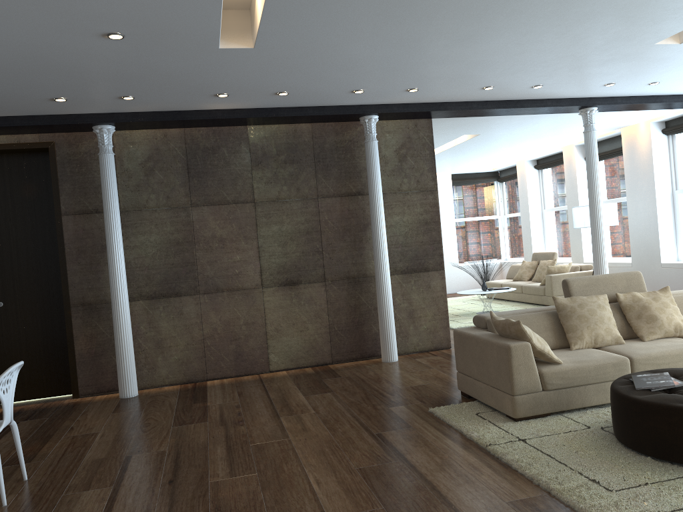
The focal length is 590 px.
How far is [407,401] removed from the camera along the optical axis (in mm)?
5166

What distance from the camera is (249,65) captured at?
4.99 meters

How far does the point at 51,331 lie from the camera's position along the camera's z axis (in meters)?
6.62

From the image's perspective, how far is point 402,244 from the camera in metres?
7.31

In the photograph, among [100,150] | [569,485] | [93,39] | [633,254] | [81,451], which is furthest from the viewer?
[633,254]

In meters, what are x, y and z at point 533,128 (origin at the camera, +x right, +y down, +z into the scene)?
(3.02, -2.01, 9.31)

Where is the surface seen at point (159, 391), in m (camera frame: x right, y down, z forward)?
(-1.99, 1.48, 6.48)

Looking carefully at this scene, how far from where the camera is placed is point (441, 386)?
560 cm

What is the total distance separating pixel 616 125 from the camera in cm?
975

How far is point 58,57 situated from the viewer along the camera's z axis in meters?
4.43

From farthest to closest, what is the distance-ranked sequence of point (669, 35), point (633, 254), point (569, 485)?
point (633, 254)
point (669, 35)
point (569, 485)

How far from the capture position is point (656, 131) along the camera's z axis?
974 centimetres

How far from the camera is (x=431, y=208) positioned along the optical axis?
7.40 m

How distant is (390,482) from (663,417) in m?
1.58

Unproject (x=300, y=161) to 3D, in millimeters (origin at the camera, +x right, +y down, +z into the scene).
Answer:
(-487, -1121, 7023)

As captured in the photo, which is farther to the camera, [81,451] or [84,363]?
[84,363]

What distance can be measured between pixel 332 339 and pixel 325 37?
372 centimetres

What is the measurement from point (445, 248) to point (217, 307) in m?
8.88

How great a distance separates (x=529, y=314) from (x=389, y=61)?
2521 mm

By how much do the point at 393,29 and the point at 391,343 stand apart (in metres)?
3.70

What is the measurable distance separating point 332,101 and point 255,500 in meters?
4.41

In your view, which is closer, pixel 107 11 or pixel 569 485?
pixel 569 485

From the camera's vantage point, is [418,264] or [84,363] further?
[418,264]
